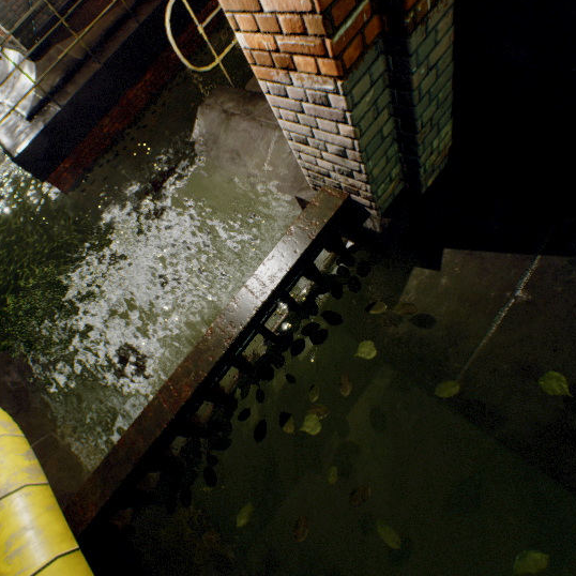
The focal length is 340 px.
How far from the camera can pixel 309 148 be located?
7.39 ft

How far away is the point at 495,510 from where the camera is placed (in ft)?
6.80

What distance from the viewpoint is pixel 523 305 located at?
7.32 ft

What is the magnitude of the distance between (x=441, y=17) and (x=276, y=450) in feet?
9.25

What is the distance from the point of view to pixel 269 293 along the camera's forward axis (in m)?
2.35

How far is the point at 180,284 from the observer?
382 cm

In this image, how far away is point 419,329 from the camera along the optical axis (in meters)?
2.49

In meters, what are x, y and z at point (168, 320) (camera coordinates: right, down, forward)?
(-1.27, 0.34, 3.59)

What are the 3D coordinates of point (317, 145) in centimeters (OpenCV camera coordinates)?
(18, -91, 216)

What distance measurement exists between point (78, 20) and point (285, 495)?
10757 mm

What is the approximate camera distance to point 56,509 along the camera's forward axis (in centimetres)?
210

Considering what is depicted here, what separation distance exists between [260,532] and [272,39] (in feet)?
9.96

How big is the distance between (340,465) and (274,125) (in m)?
3.14

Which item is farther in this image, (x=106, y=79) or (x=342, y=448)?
(x=106, y=79)

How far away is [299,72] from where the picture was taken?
5.50 ft

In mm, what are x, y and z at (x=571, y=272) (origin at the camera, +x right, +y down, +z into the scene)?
(1666, -95, 2106)

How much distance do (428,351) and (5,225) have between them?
72.1 feet

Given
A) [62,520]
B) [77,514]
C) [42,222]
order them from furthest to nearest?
[42,222] > [77,514] > [62,520]

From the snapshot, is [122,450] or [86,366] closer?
[122,450]

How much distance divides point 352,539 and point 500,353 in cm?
150

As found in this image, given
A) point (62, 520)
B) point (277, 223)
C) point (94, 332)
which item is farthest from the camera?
point (94, 332)

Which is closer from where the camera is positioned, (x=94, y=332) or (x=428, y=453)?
(x=428, y=453)

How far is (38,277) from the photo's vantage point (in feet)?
46.7
